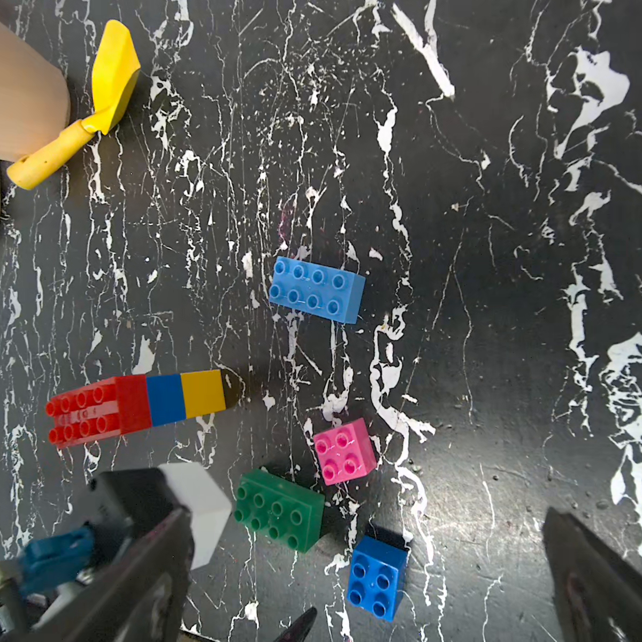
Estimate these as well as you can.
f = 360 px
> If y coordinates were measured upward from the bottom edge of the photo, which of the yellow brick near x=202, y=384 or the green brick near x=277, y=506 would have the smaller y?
the green brick
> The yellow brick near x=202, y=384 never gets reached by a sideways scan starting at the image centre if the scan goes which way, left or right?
right
